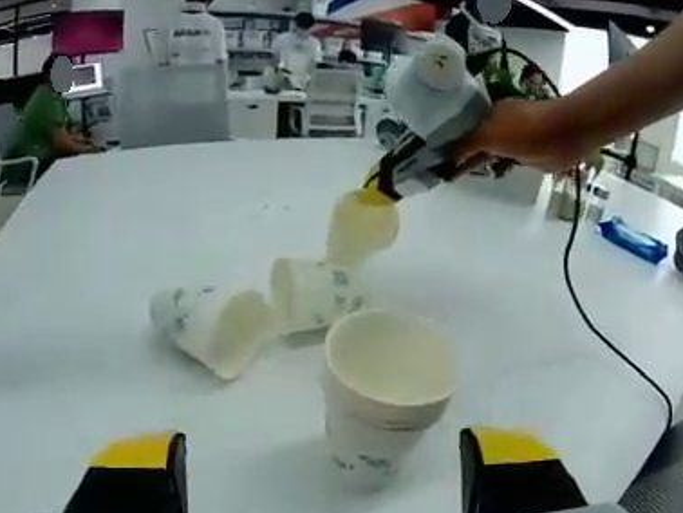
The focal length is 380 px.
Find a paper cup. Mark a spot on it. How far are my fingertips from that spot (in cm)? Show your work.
Where the fingertips would meet: pixel (313, 407), depth ≈ 12.4 cm
Paper cup: pixel (313, 293), depth ≈ 32.0 cm
Ahead = object depth − fingertip depth = 32.0 − 12.4 = 19.6 cm
Right of the fingertips ≈ -0.3 cm
Down from the fingertips ≈ -2.2 cm
Total distance = √(ahead² + right² + down²) = √(19.6² + (-0.3)² + (-2.2)²) = 19.7 cm
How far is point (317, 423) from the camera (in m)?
0.266
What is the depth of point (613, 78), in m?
0.203
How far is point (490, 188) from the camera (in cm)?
89.8
